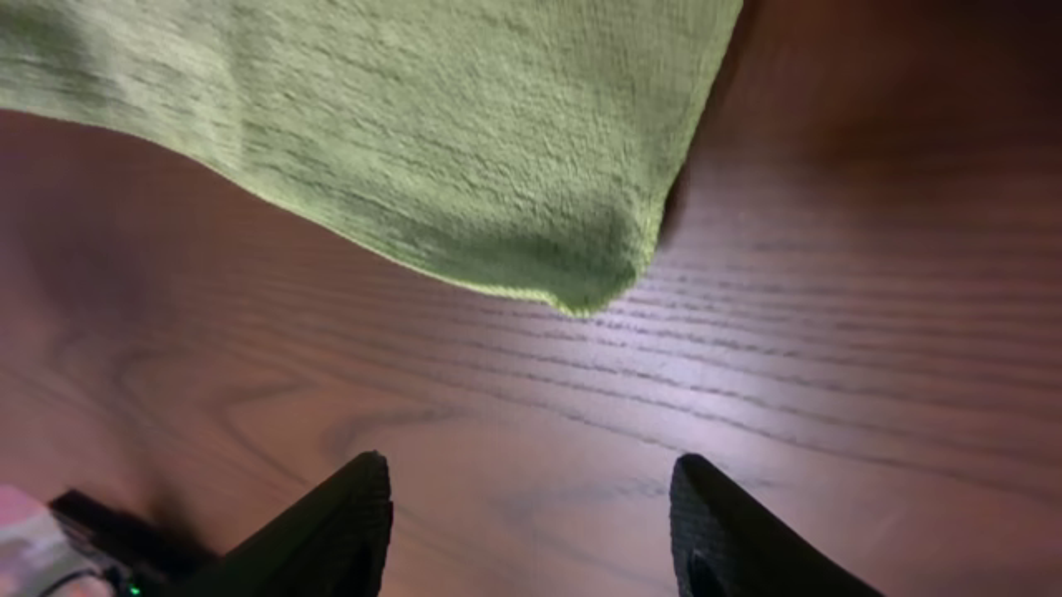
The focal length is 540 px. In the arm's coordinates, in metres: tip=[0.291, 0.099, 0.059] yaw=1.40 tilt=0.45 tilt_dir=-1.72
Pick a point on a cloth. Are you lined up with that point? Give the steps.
Cloth: pixel (462, 126)
Spot straight below the gripper: (637, 324)
Gap right in the picture ≈ -0.055 m
Gap up in the picture ≈ 0.050 m
Picture right, in the arm's axes = (cos(yaw), sin(yaw)) = (cos(1.40), sin(1.40)) = (0.170, 0.985)
Picture up, in the arm's axes = (-sin(yaw), cos(yaw)) = (-0.985, 0.170)
Move = gap right × picture right + gap up × picture up = -0.055 × (0.170, 0.985) + 0.050 × (-0.985, 0.170) = (-0.059, -0.046) m
Goal = tip + move = (0.291, 0.099) + (-0.059, -0.046) = (0.232, 0.053) m
Distance to move = √((-0.059)² + (-0.046)²) = 0.075 m
Lined up (within 0.02 m)? 0.075 ≥ 0.02, so no
